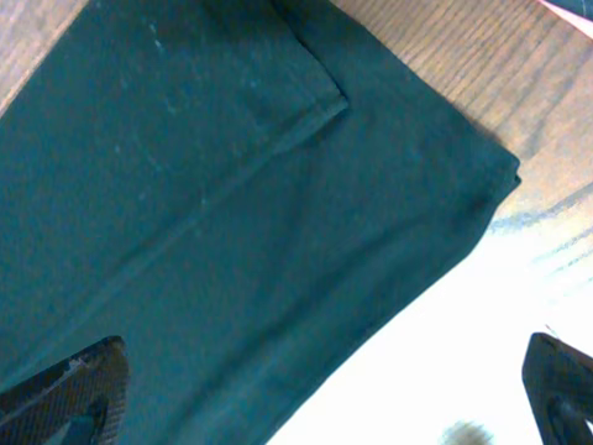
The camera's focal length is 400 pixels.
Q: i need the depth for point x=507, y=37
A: Roughly 22.3cm from the viewpoint.
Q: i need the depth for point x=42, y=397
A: Roughly 7.0cm from the viewpoint.
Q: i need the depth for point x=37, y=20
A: Roughly 27.6cm from the viewpoint.
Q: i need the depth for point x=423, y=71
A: Roughly 23.5cm from the viewpoint.
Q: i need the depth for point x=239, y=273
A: Roughly 28.1cm from the viewpoint.
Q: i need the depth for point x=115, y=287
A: Roughly 30.1cm from the viewpoint.
